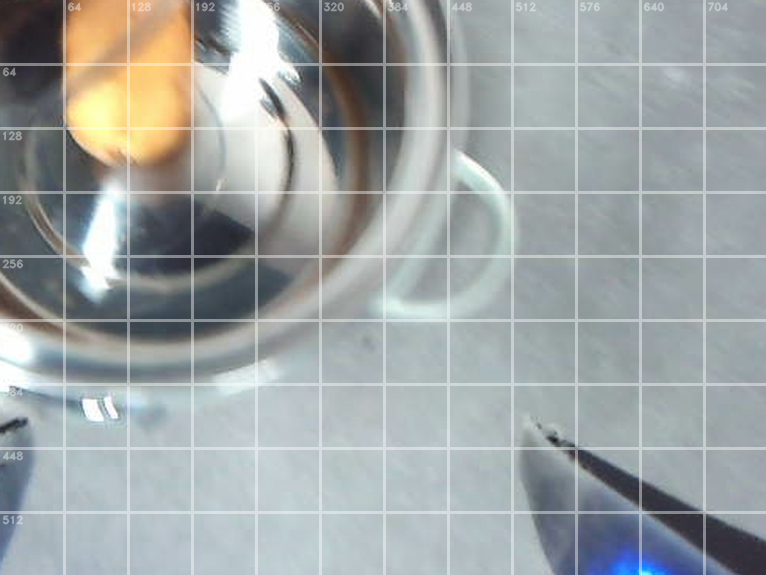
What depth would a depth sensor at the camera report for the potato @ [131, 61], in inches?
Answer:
10.8 inches
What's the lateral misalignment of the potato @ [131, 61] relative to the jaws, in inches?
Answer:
left 2.4 inches
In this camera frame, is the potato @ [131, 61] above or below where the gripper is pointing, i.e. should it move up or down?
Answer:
up
